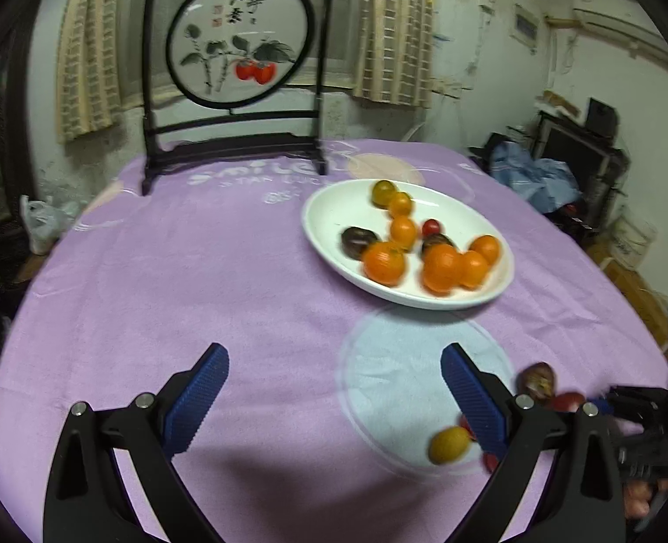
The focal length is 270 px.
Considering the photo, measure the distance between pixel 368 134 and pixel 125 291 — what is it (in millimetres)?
1169

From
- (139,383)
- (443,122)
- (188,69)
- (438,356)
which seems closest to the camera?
(139,383)

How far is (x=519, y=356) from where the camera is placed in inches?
8.03

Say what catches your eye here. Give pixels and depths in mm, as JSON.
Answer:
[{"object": "black-framed round painted screen", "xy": [237, 47], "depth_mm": 330}, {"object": "yellow fruit", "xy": [448, 445], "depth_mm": 131}, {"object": "dark purple fruit", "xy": [538, 377], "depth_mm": 164}, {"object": "purple cloth", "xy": [202, 275], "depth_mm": 250}, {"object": "blue cloth", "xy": [530, 175], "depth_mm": 903}, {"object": "pale blue circle", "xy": [400, 363], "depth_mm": 201}]

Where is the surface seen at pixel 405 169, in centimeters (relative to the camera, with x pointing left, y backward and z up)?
(-14.3, -50.1, 20.4)

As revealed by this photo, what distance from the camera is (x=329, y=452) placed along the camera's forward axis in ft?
0.471

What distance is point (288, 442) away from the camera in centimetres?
14.6

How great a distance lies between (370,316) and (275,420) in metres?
0.121

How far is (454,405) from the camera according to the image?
0.172m

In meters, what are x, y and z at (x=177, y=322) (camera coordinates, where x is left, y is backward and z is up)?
(0.136, -0.204, -0.045)

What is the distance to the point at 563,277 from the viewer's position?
0.964 feet

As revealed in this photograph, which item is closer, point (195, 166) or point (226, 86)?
point (226, 86)

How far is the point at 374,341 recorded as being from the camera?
8.50 inches

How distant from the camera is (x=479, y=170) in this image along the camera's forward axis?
0.585 m

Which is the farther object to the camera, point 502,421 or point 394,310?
point 394,310

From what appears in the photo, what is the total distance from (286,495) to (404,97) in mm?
1164

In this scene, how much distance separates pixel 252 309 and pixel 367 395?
122 millimetres

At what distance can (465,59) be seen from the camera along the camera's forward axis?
0.903m
